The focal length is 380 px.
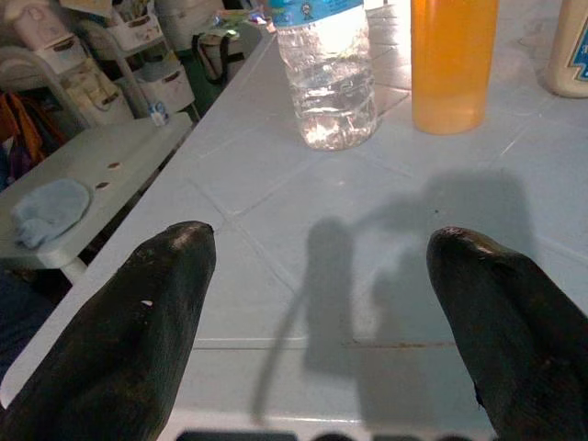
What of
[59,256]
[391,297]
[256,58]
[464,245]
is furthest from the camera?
[59,256]

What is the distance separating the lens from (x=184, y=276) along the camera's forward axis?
3.11 inches

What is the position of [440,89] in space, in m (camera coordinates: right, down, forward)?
(0.099, -0.090, 0.255)

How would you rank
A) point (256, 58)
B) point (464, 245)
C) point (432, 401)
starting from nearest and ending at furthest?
point (464, 245)
point (432, 401)
point (256, 58)

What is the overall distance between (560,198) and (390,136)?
0.129 metres

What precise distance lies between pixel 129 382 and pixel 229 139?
329 millimetres

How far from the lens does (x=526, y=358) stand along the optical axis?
6.2 centimetres

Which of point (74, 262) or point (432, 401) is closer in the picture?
point (432, 401)

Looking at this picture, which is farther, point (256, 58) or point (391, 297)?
point (256, 58)

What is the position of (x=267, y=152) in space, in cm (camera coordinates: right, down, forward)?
(-2.4, -5.8, 32.3)

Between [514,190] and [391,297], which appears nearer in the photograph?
[391,297]

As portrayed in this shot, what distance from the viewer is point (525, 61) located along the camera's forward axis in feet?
1.127

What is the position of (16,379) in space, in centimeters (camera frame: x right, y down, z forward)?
(-14.7, 8.4, 19.6)

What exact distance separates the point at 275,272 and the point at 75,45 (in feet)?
4.855

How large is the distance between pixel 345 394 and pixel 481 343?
85 millimetres

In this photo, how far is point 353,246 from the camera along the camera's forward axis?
0.209m

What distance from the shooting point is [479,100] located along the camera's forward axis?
26.3 centimetres

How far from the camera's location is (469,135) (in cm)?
26.9

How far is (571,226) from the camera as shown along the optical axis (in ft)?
0.606

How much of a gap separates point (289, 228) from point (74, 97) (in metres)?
1.393

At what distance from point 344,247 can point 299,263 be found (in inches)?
1.05

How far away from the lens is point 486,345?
0.075 metres

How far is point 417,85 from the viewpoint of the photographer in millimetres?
267
